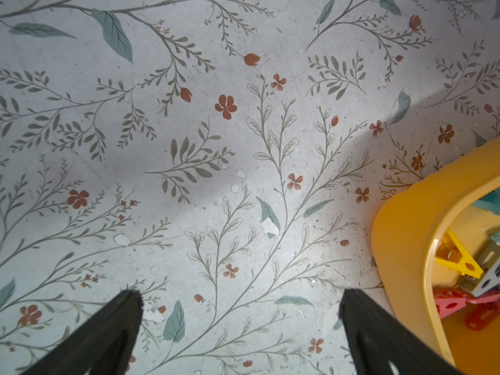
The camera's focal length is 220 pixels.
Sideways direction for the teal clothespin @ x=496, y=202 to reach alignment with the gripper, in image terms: left.
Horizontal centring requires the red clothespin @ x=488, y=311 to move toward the left.
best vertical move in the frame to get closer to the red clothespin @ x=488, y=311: down
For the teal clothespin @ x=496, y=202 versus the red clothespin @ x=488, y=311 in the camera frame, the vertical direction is up.
